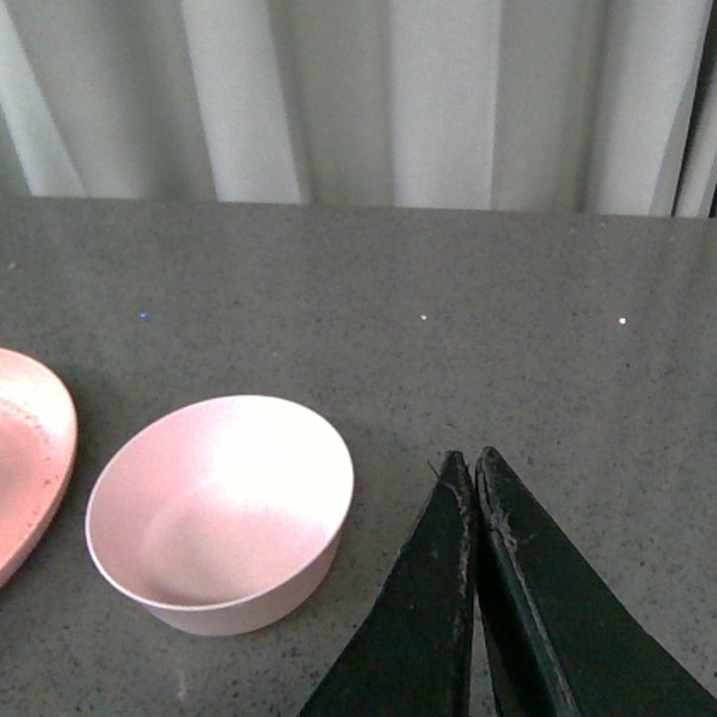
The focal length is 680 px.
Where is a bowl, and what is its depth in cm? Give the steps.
Position in the image: (218, 511)
Edge pixels: (165, 620), (275, 399)
Span in pixels = √((275 − 165)² + (620 − 399)²) = 247 px
True span ≈ 12.3 cm
Depth = focal length × true span ÷ span in pixels = 680 × 12.3 ÷ 247 = 33.9 cm
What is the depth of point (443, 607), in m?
0.068
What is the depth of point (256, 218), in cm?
64.5
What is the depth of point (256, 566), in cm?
33.0
